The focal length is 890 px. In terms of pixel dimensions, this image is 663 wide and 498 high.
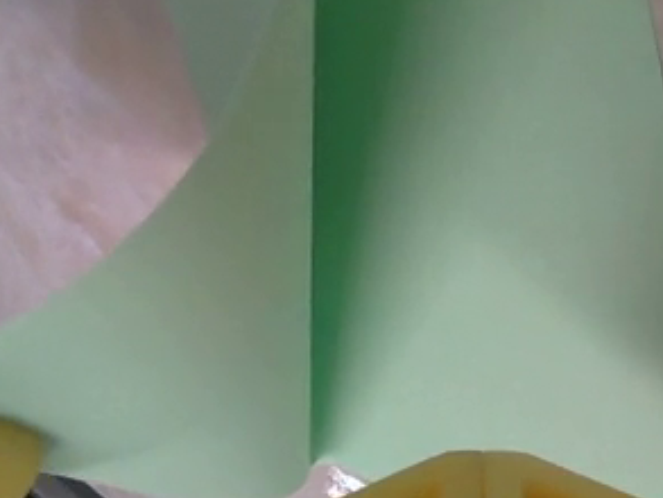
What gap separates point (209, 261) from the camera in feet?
0.387

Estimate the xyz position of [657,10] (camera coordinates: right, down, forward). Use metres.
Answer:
(0.032, -0.024, 0.083)

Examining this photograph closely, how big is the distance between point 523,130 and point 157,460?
7.7cm

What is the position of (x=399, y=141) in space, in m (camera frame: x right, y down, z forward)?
(0.009, -0.015, 0.122)

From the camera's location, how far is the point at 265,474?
16.2 cm

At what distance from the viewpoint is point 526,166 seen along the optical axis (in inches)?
4.15

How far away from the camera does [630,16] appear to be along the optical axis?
0.280ft

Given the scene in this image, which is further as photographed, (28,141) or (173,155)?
(28,141)

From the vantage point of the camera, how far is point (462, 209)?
0.386 feet

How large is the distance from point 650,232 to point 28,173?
0.654 ft

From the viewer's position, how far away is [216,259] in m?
0.118

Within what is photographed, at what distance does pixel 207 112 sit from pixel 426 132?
5.8 cm

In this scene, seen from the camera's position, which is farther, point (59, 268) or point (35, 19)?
point (59, 268)

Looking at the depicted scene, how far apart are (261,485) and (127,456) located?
3.3cm

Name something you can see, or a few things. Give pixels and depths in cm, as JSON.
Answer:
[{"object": "sheet", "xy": [460, 59], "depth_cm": 10.7}]

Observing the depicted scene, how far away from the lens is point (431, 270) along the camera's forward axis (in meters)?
0.129

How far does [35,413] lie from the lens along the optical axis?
0.389 ft

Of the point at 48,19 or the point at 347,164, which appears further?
the point at 48,19
